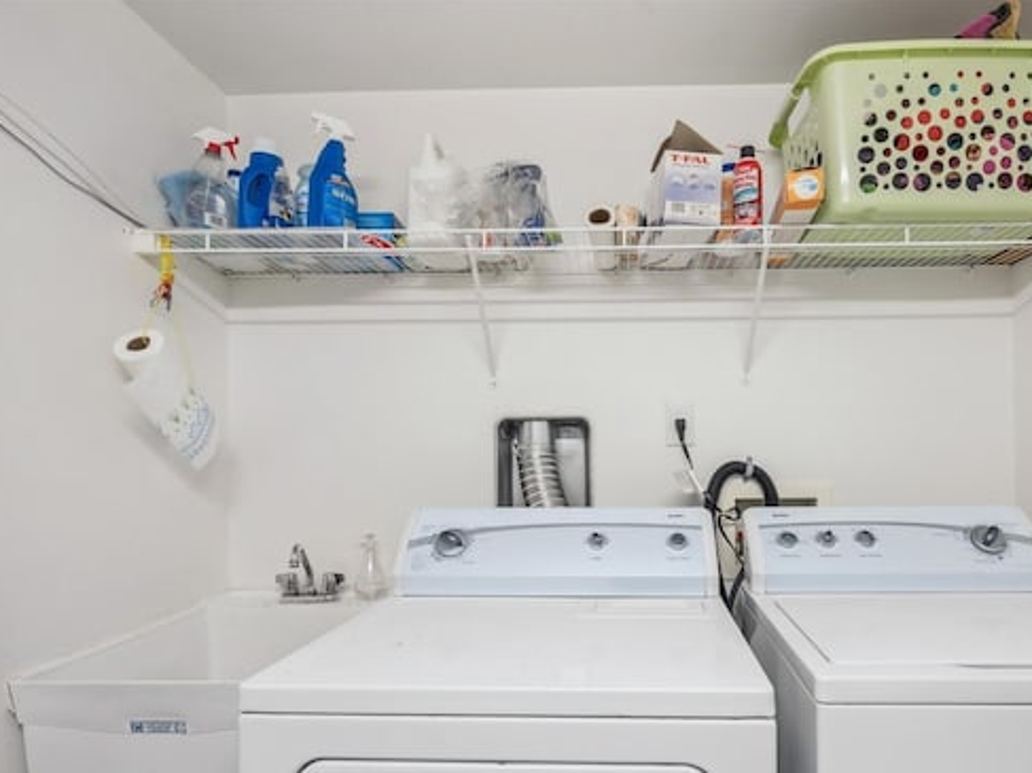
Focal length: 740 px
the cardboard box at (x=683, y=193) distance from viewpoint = 127 centimetres
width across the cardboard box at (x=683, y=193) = 13 centimetres
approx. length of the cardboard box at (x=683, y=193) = 24 centimetres
